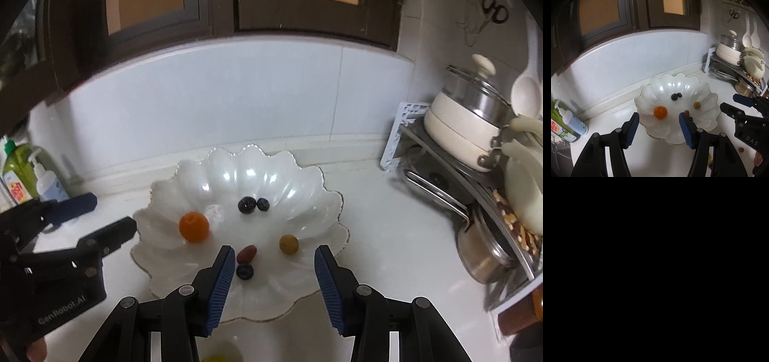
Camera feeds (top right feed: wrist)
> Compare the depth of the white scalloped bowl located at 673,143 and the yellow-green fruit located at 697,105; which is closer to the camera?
white scalloped bowl
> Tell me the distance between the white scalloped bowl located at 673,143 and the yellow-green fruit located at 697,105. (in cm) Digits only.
16.9
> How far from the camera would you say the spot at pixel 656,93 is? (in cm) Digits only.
33.0
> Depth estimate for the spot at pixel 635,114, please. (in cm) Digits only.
10.7
